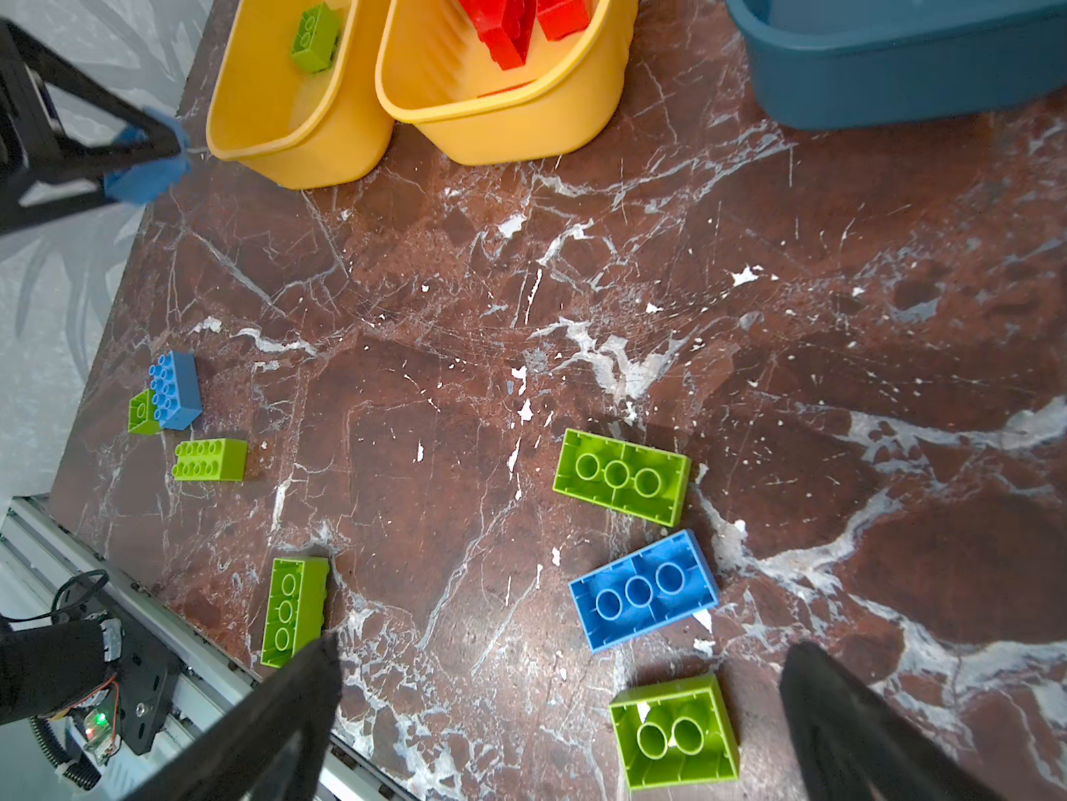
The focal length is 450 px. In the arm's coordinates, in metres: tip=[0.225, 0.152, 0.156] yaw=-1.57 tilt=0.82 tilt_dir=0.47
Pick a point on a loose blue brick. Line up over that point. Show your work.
Loose blue brick: at (644, 589)
Where the gripper would land: (669, 585)
Error right in the picture ≈ -0.013 m
Error up in the picture ≈ -0.003 m
Picture right, in the arm's axes = (cos(yaw), sin(yaw)) = (cos(-1.57), sin(-1.57)) = (0.001, -1.000)
Picture up, in the arm's axes = (-sin(yaw), cos(yaw)) = (1.000, 0.001)
Move = error right * picture right + error up * picture up = -0.013 * (0.001, -1.000) + (-0.003) * (1.000, 0.001) = (-0.003, 0.013) m
Goal = tip + move = (0.225, 0.152) + (-0.003, 0.013) = (0.222, 0.165) m
Distance to move = sqrt((-0.003)^2 + 0.013^2) = 0.013 m
Lined up before moving (within 0.02 m)? 0.013 < 0.02, so yes
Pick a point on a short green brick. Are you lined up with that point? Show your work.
Short green brick: at (675, 731)
Where the gripper would land: (669, 585)
Error right in the picture ≈ -0.001 m
Error up in the picture ≈ -0.056 m
Picture right, in the arm's axes = (cos(yaw), sin(yaw)) = (cos(-1.57), sin(-1.57)) = (0.001, -1.000)
Picture up, in the arm's axes = (-sin(yaw), cos(yaw)) = (1.000, 0.001)
Move = error right * picture right + error up * picture up = -0.001 * (0.001, -1.000) + (-0.056) * (1.000, 0.001) = (-0.056, 0.001) m
Goal = tip + move = (0.225, 0.152) + (-0.056, 0.001) = (0.169, 0.153) m
Distance to move = sqrt((-0.056)^2 + 0.001^2) = 0.056 m
Lined up (within 0.02 m)? 0.056 >= 0.02, so no
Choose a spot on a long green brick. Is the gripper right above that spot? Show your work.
Long green brick: at (621, 474)
Where the gripper would land: (669, 585)
Error right in the picture ≈ -0.022 m
Error up in the picture ≈ 0.048 m
Picture right, in the arm's axes = (cos(yaw), sin(yaw)) = (cos(-1.57), sin(-1.57)) = (0.001, -1.000)
Picture up, in the arm's axes = (-sin(yaw), cos(yaw)) = (1.000, 0.001)
Move = error right * picture right + error up * picture up = -0.022 * (0.001, -1.000) + 0.048 * (1.000, 0.001) = (0.048, 0.022) m
Goal = tip + move = (0.225, 0.152) + (0.048, 0.022) = (0.273, 0.174) m
Distance to move = sqrt(0.048^2 + 0.022^2) = 0.053 m
Lined up (within 0.02 m)? 0.053 >= 0.02, so no
